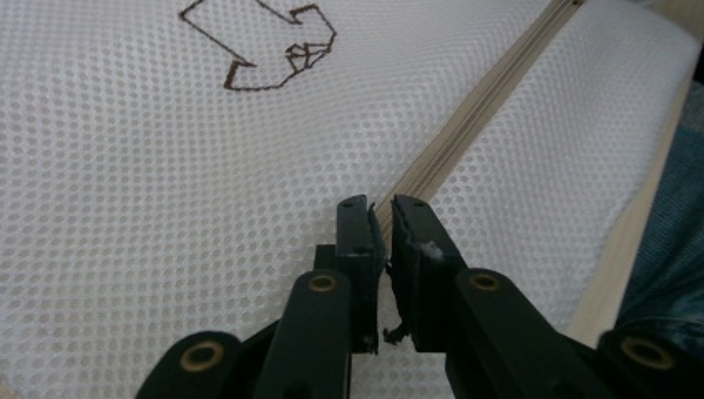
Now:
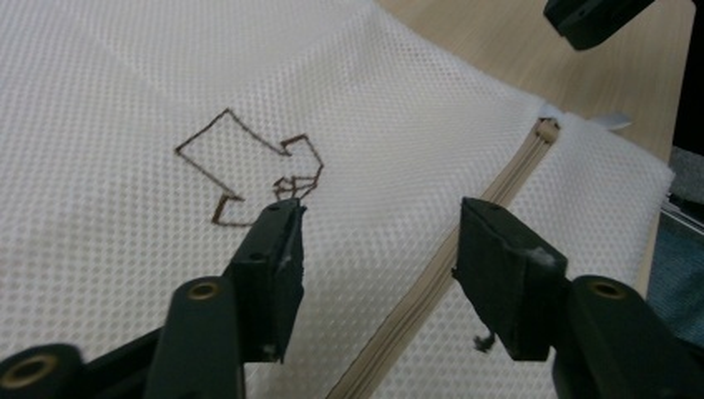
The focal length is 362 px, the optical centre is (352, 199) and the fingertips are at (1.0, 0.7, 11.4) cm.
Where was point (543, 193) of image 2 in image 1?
[562, 62]
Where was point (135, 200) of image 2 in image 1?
[142, 63]
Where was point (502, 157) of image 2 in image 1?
[523, 21]
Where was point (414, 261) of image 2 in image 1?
[425, 134]
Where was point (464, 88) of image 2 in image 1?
out of view
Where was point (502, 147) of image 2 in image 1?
[523, 9]
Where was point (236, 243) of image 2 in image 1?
[252, 106]
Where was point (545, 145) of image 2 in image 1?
[572, 7]
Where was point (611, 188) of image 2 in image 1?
[635, 57]
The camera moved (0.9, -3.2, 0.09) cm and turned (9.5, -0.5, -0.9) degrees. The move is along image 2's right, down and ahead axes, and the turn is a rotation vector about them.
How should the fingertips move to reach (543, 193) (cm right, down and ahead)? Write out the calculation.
In image 1: (562, 62)
Lens distortion: small
Corrected for the turn = (562, 62) rotated by (-9.5, 0.5, 0.9) degrees = (558, 130)
Disparity in y = 130 - 193 = -63 px
Pixels from centre = 130 - 199 = -69 px
Depth = (focal length * move down - pixels from centre * move ahead) / disparity = (362 * (-3.2) - (-69) * 0.09) / (-63) = (-1158.4 - (-6.21)) / (-63) = -1152.19 / (-63) = 18.3 cm
Right of the camera = (x - centre x) * depth / focal length = (543 - 352) * 18.3 / 362 = 9.7 cm
Down from the camera = (y - centre y) * depth / focal length = (193 - 199) * 18.3 / 362 = -0.3 cm
Offset = (right, down, depth) - fingertips = (9.7, -0.3, 18.3) - (1.0, 0.7, 11.4) = (8.7, -1.0, 6.9) cm
If I closed now, would that point be between the fingertips? no
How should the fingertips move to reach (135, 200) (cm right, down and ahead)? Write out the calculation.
In image 1: (142, 63)
Lens distortion: small
Corrected for the turn = (142, 63) rotated by (-9.5, 0.5, 0.9) degrees = (157, 125)
Disparity in y = 125 - 200 = -75 px
Pixels from centre = 125 - 199 = -74 px
Depth = (focal length * move down - pixels from centre * move ahead) / disparity = (362 * (-3.2) - (-74) * 0.09) / (-75) = (-1158.4 - (-6.66)) / (-75) = -1151.74 / (-75) = 15.4 cm
Right of the camera = (x - centre x) * depth / focal length = (135 - 352) * 15.4 / 362 = -9.2 cm
Down from the camera = (y - centre y) * depth / focal length = (200 - 199) * 15.4 / 362 = 0.0 cm
Offset = (right, down, depth) - fingertips = (-9.2, 0.0, 15.4) - (1.0, 0.7, 11.4) = (-10.2, -0.7, 4.0) cm
If I closed now, would that point be between the fingertips? no
